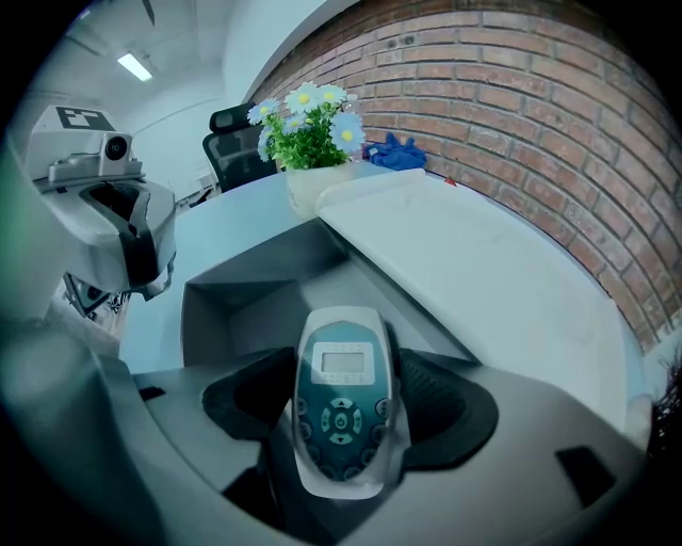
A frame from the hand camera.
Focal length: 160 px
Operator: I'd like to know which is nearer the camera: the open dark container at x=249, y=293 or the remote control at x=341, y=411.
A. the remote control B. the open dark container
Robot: A. the remote control
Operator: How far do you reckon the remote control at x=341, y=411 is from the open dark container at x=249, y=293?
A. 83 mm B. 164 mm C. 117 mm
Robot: C. 117 mm
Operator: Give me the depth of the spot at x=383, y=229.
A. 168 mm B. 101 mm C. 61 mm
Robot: B. 101 mm
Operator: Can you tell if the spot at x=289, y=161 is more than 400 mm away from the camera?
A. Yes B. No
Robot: B. No
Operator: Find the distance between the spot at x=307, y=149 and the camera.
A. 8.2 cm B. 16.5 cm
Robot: B. 16.5 cm
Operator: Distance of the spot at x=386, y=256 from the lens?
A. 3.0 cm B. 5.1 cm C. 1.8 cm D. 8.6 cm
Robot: D. 8.6 cm
